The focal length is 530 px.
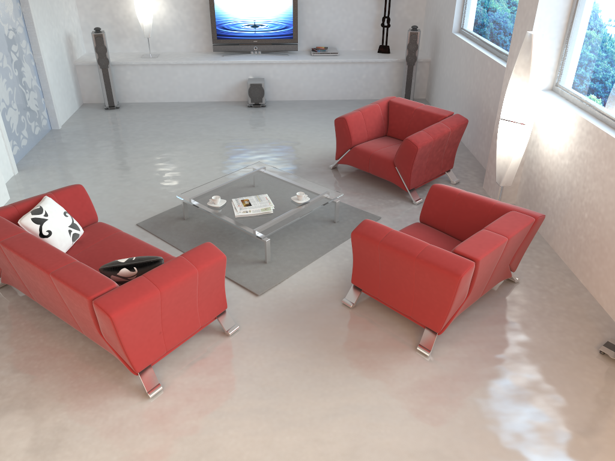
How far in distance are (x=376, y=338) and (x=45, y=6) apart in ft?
21.0

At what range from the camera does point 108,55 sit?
7.84 metres

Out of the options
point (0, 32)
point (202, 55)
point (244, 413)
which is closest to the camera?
point (244, 413)

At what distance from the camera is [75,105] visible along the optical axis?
812cm

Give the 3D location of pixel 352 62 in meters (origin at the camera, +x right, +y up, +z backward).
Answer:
(0.71, 2.64, -8.34)

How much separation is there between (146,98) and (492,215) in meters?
6.26

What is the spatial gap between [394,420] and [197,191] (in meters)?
2.94

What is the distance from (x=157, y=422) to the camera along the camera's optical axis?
10.4ft

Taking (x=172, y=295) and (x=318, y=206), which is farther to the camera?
(x=318, y=206)

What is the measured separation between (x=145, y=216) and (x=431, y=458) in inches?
140

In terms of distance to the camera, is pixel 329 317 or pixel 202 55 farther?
pixel 202 55

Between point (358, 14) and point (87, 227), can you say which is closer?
point (87, 227)

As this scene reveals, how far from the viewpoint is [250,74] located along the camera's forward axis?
27.5 ft

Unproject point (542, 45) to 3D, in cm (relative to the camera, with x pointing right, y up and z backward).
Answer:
(192, 151, -436)

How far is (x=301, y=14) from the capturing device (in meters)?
8.54

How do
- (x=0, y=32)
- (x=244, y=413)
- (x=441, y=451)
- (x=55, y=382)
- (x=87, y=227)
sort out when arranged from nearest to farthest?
(x=441, y=451), (x=244, y=413), (x=55, y=382), (x=87, y=227), (x=0, y=32)

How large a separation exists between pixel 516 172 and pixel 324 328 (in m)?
2.82

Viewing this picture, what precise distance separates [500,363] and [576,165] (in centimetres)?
190

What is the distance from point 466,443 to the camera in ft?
10.0

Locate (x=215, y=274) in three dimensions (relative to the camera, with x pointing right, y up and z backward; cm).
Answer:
(-62, -30, -360)

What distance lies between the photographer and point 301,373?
11.5 feet

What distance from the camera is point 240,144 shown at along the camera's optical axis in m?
6.96

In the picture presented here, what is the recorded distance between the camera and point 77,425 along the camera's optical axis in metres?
3.15
